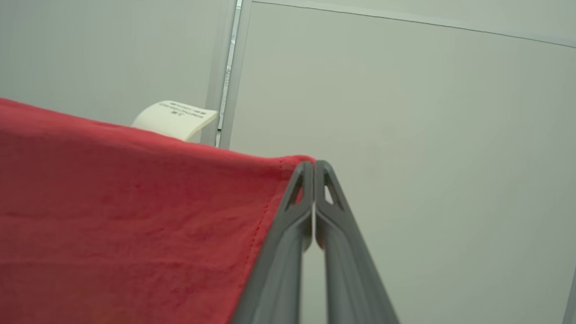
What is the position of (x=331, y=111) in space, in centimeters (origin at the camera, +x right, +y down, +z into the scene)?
(11.8, -13.7, 73.1)

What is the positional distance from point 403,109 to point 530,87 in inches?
13.73

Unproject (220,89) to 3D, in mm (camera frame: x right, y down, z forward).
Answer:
(-183, -198, 752)

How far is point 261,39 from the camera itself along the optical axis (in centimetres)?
69.6

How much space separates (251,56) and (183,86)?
0.200m

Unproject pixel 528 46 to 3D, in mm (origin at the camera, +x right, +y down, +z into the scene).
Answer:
(647, -312, 670)

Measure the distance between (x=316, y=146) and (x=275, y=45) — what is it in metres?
0.288

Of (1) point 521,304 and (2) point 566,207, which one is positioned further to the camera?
(1) point 521,304

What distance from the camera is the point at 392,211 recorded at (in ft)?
2.412

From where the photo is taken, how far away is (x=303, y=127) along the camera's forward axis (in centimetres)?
74.1

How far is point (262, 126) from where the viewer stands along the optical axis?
752 millimetres

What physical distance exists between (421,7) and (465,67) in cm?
19.9

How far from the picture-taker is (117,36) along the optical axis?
710 mm

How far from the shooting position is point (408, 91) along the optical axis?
709 mm

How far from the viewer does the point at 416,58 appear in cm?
69.9

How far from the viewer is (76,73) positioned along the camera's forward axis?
2.385 feet

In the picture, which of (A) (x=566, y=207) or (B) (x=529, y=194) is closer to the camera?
(A) (x=566, y=207)

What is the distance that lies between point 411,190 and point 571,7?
0.617 m

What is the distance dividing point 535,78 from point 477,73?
160 millimetres

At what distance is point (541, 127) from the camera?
0.679 meters
